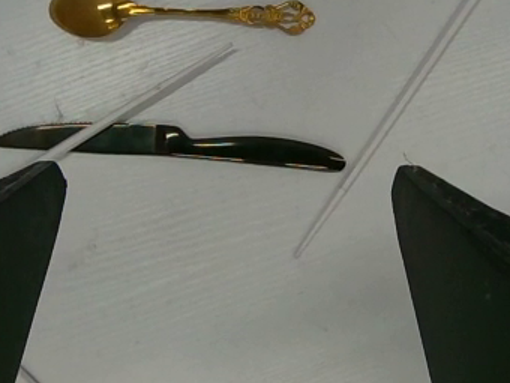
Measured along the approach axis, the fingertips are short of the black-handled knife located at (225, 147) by 5.0 inches.
